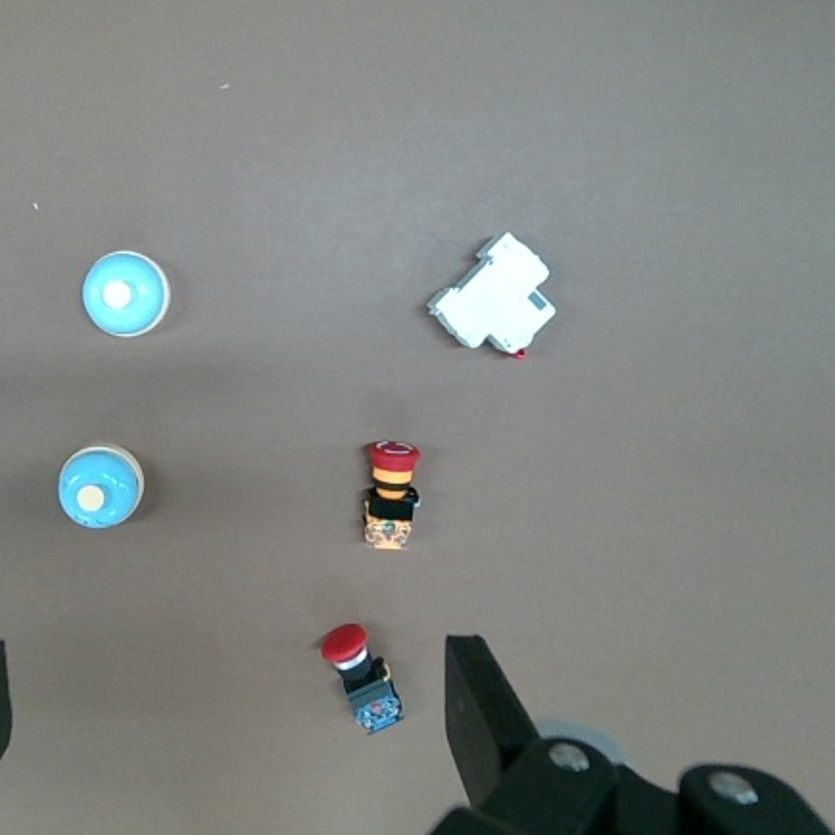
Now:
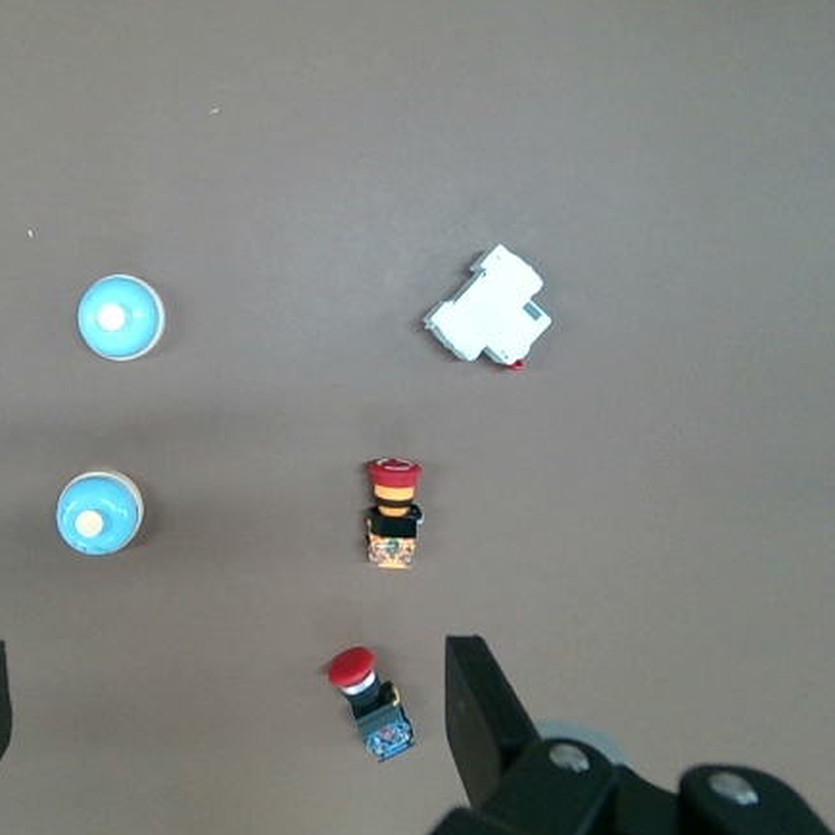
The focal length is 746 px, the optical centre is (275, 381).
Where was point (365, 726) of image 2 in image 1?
[356, 700]
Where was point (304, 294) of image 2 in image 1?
[309, 276]
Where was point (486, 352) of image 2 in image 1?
[489, 339]
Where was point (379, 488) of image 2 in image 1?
[377, 471]
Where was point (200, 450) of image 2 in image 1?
[202, 427]
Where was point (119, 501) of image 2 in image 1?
[121, 477]
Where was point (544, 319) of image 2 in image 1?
[548, 309]
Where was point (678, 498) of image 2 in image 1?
[671, 488]
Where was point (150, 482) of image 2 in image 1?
[151, 458]
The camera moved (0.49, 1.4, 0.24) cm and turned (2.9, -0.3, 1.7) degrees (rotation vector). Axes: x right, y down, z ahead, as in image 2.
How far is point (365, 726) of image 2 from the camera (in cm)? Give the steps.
Match in image 1: (356, 700)
Lens distortion: small
With the camera's turn undone = (356, 700) rotated by (-2.9, 0.3, -1.7) degrees = (372, 743)
Parallax in y = 743 − 726 = 17 px
Pixels from centre = 743 − 381 = 362 px
Depth = (focal length × move down − pixels from centre × move ahead) ÷ parallax = (746 × 1.4 − 362 × 0.24) ÷ 17 = (1044.4 − 86.88) ÷ 17 = 957.52 ÷ 17 = 56.3 cm
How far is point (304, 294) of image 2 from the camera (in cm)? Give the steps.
Match in image 1: (309, 276)
Lens distortion: small
With the camera's turn undone = (309, 276) rotated by (-2.9, 0.3, -1.7) degrees = (310, 313)
Parallax in y = 313 − 294 = 19 px
Pixels from centre = 313 − 381 = -68 px
Depth = (focal length × move down − pixels from centre × move ahead) ÷ parallax = (746 × 1.4 − (-68) × 0.24) ÷ 19 = (1044.4 − (-16.32)) ÷ 19 = 1060.72 ÷ 19 = 55.8 cm
